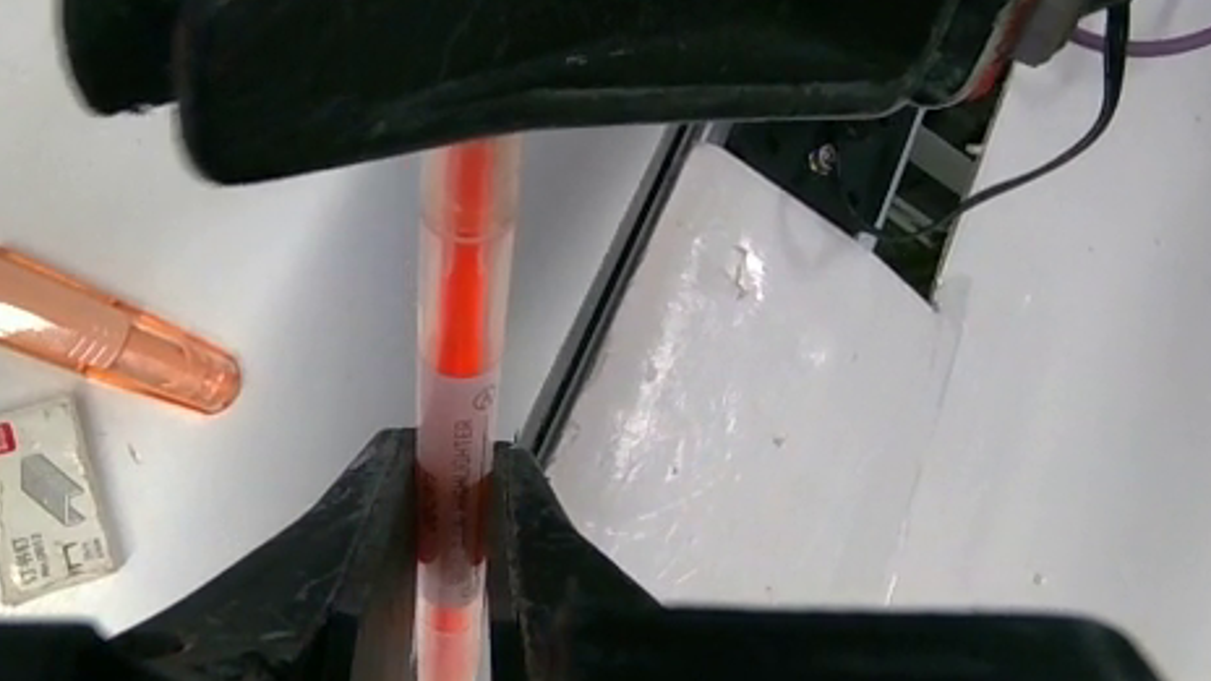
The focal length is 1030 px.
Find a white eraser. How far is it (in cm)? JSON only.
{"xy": [43, 517], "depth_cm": 28.8}
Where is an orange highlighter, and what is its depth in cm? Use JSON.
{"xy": [468, 230], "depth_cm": 11.3}
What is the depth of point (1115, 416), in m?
0.46
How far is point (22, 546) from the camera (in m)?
0.29
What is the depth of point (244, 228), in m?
0.34
